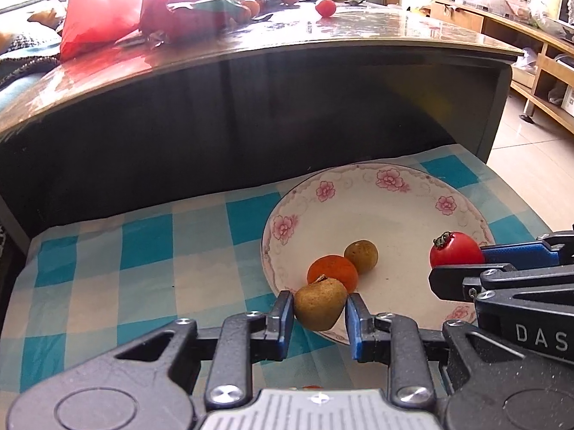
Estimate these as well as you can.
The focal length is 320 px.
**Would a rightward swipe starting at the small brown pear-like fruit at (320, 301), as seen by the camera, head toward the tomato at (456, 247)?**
Yes

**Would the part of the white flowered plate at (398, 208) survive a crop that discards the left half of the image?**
Yes

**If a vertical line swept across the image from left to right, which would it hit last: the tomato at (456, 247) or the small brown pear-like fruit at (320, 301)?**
The tomato

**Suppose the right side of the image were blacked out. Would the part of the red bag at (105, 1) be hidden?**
No

